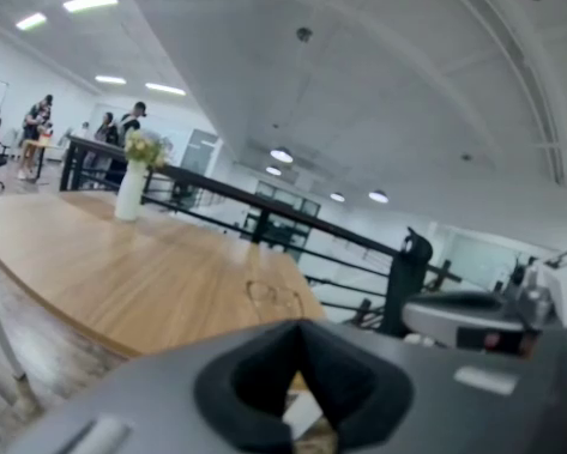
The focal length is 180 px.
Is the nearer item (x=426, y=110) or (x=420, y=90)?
(x=420, y=90)

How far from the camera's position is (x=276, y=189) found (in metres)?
7.38

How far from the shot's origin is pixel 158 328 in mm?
249

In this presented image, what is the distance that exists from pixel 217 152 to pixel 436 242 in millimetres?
7264

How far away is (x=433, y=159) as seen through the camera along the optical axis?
3574 mm

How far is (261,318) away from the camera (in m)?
0.39

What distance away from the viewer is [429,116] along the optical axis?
2530 millimetres

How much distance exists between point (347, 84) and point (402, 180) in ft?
12.15

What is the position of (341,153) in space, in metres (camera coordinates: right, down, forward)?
(1.682, -2.179, 4.977)

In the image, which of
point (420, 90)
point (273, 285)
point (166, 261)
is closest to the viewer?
point (166, 261)

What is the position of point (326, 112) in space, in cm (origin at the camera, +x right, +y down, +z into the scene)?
(93.1, -257.7, 356.9)

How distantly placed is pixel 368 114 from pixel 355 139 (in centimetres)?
95.9

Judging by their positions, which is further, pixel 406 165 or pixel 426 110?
pixel 406 165

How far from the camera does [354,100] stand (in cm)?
297.8

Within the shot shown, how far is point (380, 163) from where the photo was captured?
4.68m

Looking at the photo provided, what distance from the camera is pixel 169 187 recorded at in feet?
12.00

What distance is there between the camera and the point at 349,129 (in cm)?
390.2

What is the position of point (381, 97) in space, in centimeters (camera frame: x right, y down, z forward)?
(178.7, -242.9, 266.4)

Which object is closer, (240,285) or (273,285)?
(240,285)

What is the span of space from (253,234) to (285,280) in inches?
20.59

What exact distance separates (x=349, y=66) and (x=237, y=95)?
2.16 metres

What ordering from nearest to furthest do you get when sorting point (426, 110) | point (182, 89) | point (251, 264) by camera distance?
point (251, 264) < point (426, 110) < point (182, 89)

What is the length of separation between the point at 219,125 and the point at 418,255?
4.41 m
